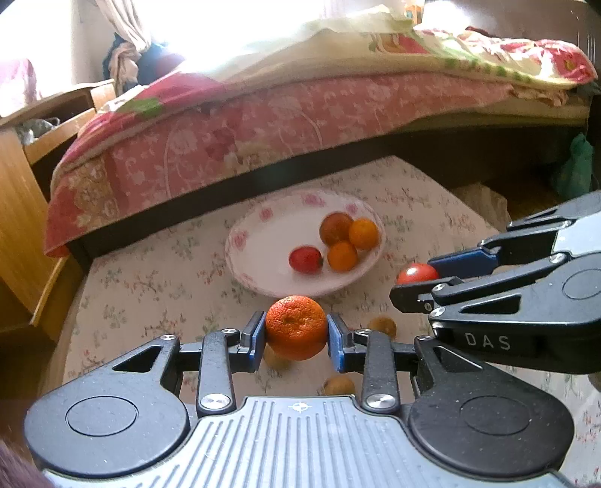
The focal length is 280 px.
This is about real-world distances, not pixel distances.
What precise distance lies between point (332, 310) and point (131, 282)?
27.6 centimetres

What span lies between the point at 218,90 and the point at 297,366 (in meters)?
0.364

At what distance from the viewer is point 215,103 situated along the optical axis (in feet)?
1.177

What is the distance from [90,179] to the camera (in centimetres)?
33.8

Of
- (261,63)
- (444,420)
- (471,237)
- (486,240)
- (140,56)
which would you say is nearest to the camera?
(444,420)

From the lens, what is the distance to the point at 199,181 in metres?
0.395

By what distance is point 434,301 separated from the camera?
0.125m

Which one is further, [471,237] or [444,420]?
[471,237]

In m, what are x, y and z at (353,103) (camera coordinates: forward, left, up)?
(0.402, -0.087, 0.244)

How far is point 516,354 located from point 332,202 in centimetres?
32.1

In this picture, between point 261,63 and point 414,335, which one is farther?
point 261,63

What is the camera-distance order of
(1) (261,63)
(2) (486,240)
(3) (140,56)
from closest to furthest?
1. (2) (486,240)
2. (1) (261,63)
3. (3) (140,56)

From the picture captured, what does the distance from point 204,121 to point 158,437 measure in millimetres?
411

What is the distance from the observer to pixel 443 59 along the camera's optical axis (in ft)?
1.285

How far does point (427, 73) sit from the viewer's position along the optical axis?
16.44 inches

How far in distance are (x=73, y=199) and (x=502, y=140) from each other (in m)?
0.918

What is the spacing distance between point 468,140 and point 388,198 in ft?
1.017

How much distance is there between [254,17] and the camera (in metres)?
1.892

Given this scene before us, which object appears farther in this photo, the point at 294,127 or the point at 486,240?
the point at 294,127

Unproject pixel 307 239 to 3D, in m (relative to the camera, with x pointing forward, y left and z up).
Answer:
(0.345, -0.009, 0.017)

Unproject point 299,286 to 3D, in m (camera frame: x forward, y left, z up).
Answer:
(0.292, 0.000, -0.034)

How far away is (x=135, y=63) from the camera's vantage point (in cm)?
174.5

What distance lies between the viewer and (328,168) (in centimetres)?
45.0
